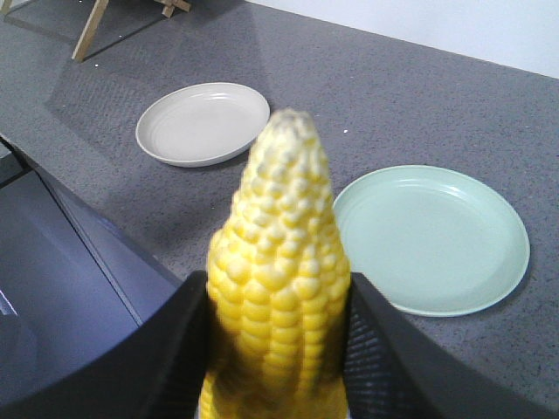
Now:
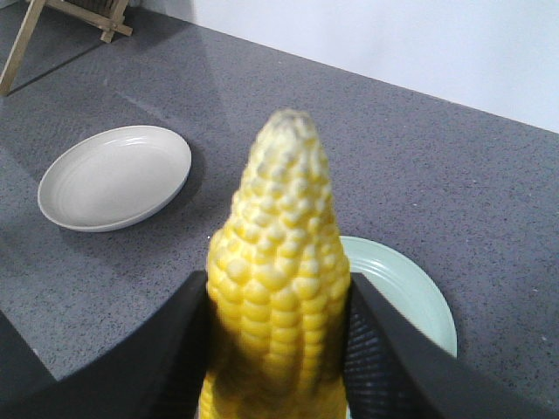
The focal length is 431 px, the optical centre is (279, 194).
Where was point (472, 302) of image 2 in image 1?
[535, 217]
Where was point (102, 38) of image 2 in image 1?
[164, 13]
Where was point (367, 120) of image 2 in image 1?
[423, 79]
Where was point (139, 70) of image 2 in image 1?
[202, 40]
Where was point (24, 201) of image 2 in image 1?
[119, 146]
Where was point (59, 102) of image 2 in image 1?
[133, 67]
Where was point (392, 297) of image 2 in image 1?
[465, 213]
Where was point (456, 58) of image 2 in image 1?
[506, 22]
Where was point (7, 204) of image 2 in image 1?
[103, 148]
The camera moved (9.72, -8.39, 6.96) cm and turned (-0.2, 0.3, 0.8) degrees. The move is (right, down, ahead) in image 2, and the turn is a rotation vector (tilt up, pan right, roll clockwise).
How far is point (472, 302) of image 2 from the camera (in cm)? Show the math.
In image 1: (535, 217)
Lens distortion: small
Without the rotation = (535, 217) rotated by (0.2, -0.3, -0.8) degrees = (532, 212)
Parallax in y = 212 - 302 = -90 px
Pixels from centre = 212 - 194 = 18 px
Depth = (focal length * move down - pixels from centre * move ahead) / parallax = (431 * (-8.39) - 18 * 6.96) / (-90) = (-3616.09 - 125.28) / (-90) = -3741.37 / (-90) = 41.6 cm
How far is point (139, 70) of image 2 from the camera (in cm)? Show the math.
In image 1: (202, 40)
Lens distortion: small
Without the rotation = (202, 40) rotated by (0.2, -0.3, -0.8) degrees = (197, 39)
Parallax in x = 197 - 139 = 58 px
Pixels from centre = 197 - 279 = -82 px
Depth = (focal length * move right - pixels from centre * move ahead) / parallax = (431 * 9.72 - (-82) * 6.96) / 58 = (4189.32 - (-570.72)) / 58 = 4760.04 / 58 = 82.1 cm
